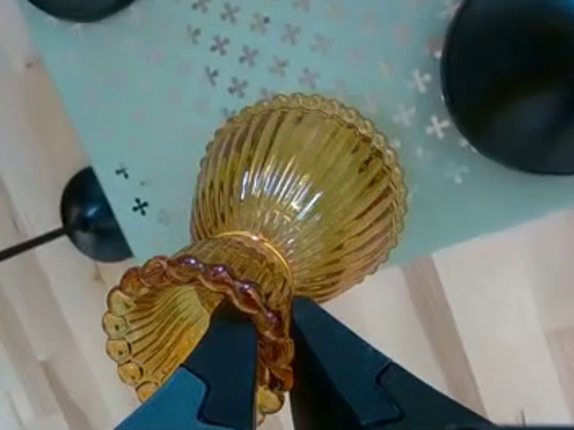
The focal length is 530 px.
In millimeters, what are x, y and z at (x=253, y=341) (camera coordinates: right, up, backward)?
(-5, -20, -83)

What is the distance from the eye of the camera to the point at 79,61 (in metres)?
0.199

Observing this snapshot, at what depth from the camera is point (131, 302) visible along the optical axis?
4.30 inches

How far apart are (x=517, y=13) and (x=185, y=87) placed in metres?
0.107

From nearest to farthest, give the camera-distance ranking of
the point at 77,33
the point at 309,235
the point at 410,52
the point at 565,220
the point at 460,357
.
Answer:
the point at 309,235
the point at 410,52
the point at 77,33
the point at 565,220
the point at 460,357

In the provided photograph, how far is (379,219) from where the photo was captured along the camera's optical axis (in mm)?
135

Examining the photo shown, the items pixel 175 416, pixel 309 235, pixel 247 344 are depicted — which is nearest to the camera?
pixel 175 416

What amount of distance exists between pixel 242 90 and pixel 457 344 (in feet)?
0.729

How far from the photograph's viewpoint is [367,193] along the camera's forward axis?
133 millimetres

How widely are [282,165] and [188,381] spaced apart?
6.9 cm

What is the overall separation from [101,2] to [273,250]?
0.405 ft

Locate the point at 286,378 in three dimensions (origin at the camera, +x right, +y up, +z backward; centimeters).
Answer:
(0.0, -2.8, -9.0)

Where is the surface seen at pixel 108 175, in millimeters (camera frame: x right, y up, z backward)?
(-71, 16, -207)

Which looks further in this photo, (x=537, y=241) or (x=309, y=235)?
(x=537, y=241)

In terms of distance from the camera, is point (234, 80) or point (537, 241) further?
point (537, 241)

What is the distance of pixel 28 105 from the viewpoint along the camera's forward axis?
0.358 metres

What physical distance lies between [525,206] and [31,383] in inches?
15.40

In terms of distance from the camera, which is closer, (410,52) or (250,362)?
(250,362)

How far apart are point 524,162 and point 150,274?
0.392 feet

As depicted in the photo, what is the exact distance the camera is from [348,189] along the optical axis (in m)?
0.130

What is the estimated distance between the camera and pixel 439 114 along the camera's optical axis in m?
0.178

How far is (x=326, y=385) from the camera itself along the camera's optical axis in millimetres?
72

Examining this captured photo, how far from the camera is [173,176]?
20.1 cm
